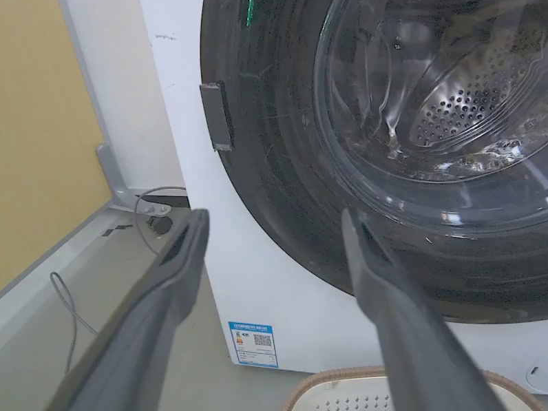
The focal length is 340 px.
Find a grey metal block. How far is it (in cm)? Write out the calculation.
Position in the image: (216, 116)
Endpoints: (210, 83), (225, 151)
Size in pixels = √((225 - 210)² + (151 - 83)²) = 70 px
Actual size ≈ 6.3 cm
Depth = focal length × actual size / size in pixels = 340 × 6.3 / 70 = 30.6 cm
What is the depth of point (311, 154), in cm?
34.8
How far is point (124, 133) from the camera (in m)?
1.037
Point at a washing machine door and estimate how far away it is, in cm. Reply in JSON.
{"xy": [272, 186], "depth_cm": 34.5}
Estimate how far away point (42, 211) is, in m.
0.834
